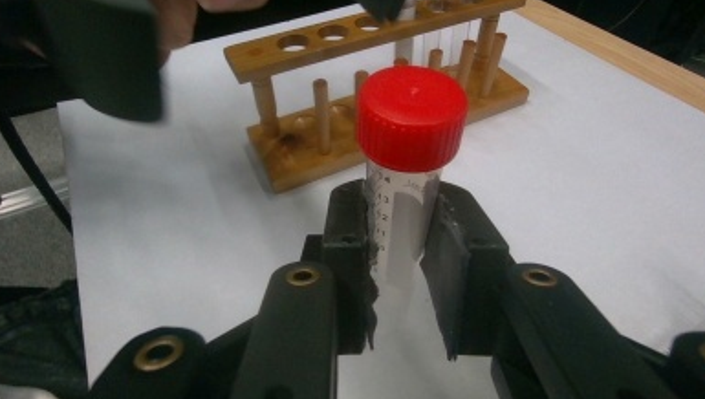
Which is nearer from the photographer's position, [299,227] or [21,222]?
[299,227]

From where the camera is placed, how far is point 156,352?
0.056m

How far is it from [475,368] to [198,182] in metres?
0.229

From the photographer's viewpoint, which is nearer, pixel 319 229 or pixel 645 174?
pixel 319 229

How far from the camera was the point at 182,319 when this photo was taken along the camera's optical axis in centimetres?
23.1

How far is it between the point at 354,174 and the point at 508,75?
179mm

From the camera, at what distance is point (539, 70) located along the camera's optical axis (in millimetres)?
394

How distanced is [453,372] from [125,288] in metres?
0.199

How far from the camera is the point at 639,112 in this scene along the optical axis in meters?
0.347

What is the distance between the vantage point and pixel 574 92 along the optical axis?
368 mm

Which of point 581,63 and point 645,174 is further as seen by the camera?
point 581,63

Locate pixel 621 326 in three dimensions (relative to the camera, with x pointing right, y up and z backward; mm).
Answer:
(152, -72, -222)

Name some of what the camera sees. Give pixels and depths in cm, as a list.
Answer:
- tube (411, 116): 5.7 cm

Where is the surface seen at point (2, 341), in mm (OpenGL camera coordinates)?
(-234, -95, -270)

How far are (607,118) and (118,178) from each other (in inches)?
16.13

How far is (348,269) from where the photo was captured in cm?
7.3

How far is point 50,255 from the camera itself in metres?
1.062

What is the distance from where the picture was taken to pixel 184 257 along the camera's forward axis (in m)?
0.260
